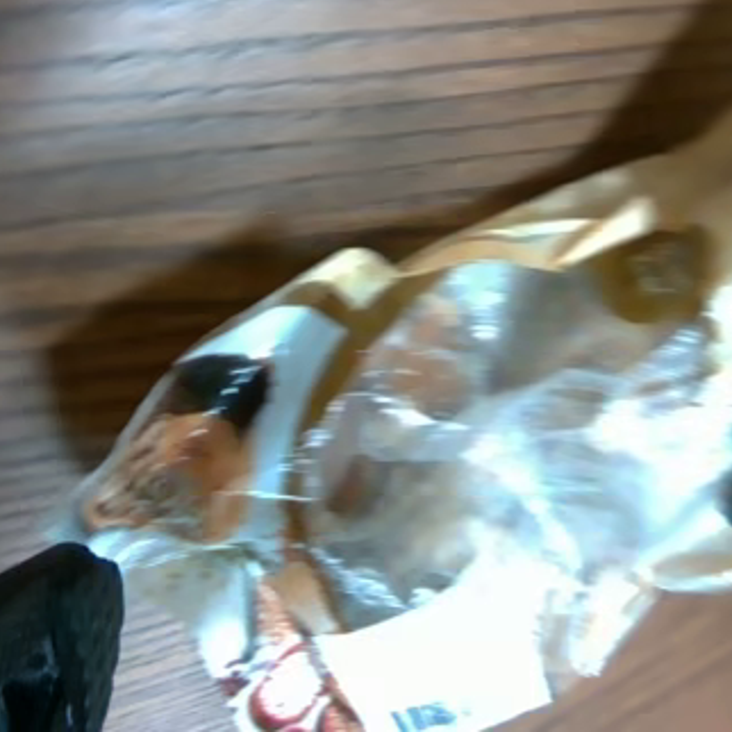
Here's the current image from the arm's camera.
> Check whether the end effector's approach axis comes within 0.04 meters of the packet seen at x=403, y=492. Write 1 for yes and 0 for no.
1
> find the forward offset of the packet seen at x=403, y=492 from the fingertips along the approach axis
34 millimeters in the pointing direction.
